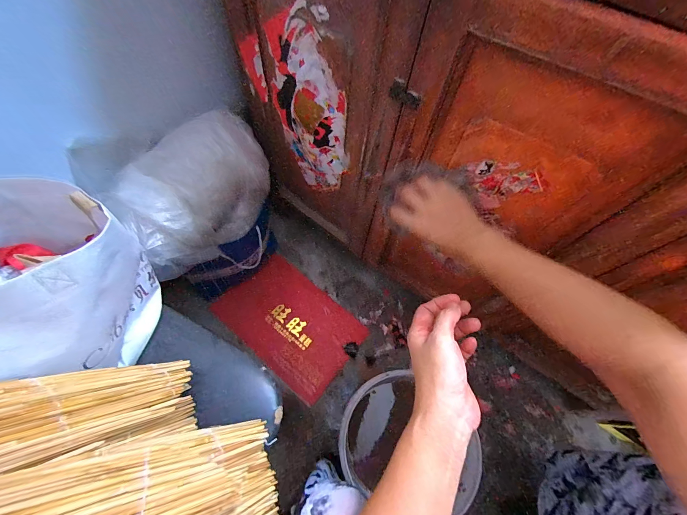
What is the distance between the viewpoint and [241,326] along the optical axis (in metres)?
0.81

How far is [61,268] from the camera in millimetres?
263

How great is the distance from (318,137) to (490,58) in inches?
12.60

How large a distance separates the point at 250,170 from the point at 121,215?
0.727 feet

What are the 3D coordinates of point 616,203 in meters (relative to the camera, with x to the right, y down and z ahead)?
(0.322, -0.063, 0.353)

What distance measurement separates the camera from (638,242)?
36.9 centimetres

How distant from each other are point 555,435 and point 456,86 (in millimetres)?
880

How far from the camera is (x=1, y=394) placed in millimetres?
237

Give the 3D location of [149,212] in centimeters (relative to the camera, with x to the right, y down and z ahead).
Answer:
(-32.1, -7.4, 49.6)

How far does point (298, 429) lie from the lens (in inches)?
29.08

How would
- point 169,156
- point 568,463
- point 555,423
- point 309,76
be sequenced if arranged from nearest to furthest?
point 309,76 < point 169,156 < point 568,463 < point 555,423

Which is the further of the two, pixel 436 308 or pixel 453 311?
pixel 436 308

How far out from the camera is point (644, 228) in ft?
1.17

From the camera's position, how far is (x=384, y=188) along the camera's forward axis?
521 millimetres

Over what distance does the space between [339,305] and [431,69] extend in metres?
0.68

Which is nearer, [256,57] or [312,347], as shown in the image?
[256,57]

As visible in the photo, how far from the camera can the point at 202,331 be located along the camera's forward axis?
461mm

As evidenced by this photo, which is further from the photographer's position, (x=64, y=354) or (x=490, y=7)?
(x=64, y=354)

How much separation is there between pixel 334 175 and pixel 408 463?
49.8 centimetres

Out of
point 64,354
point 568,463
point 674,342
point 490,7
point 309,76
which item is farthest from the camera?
point 568,463

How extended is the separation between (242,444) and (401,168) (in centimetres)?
42.0

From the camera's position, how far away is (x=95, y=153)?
508 millimetres

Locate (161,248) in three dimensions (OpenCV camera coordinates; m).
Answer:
(-0.313, -0.015, 0.515)
